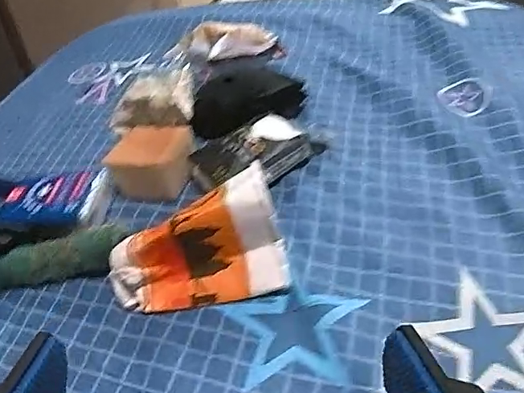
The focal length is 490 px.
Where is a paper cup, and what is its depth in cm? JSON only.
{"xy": [206, 246], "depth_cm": 24.1}
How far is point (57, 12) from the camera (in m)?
1.013
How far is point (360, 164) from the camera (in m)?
0.296
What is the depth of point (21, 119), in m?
0.470
